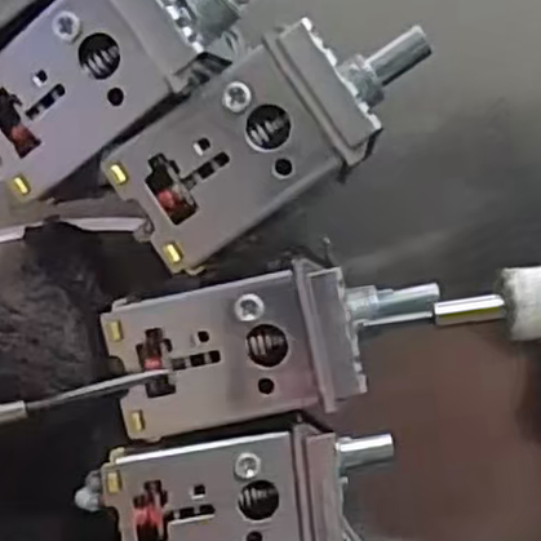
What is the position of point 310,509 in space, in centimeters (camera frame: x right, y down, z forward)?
(0.7, 3.9, 14.5)

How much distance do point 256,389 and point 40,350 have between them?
3.4 centimetres

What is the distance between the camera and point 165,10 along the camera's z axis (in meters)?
0.129

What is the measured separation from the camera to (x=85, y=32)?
0.134 meters

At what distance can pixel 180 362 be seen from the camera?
0.140 m

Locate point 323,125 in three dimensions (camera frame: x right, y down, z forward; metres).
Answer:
(0.008, -0.021, 0.133)

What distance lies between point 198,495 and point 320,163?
56 mm

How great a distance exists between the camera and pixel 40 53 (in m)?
0.136

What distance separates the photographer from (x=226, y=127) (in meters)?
0.135

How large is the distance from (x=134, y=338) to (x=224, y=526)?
0.034 metres

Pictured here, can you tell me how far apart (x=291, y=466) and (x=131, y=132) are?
5.9 cm

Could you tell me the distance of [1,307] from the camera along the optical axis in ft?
0.423

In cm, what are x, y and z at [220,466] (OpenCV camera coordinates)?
(-0.8, 3.1, 14.1)

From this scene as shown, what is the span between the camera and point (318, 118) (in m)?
0.134

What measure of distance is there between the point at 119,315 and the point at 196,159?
27 millimetres

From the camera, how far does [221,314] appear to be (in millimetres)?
137

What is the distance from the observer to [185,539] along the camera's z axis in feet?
0.464

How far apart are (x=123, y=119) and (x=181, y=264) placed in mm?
23
